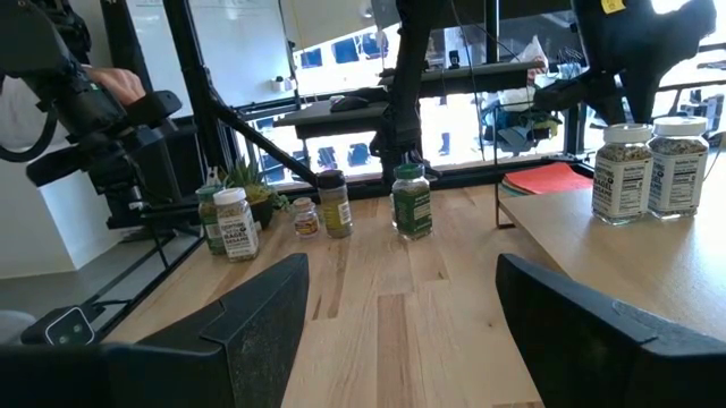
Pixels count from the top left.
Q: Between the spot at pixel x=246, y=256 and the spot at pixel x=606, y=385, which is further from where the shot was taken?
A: spot at pixel x=246, y=256
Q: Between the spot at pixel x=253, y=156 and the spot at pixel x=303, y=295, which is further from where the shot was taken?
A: spot at pixel x=253, y=156
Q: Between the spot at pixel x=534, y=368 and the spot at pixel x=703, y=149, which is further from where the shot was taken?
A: spot at pixel x=703, y=149
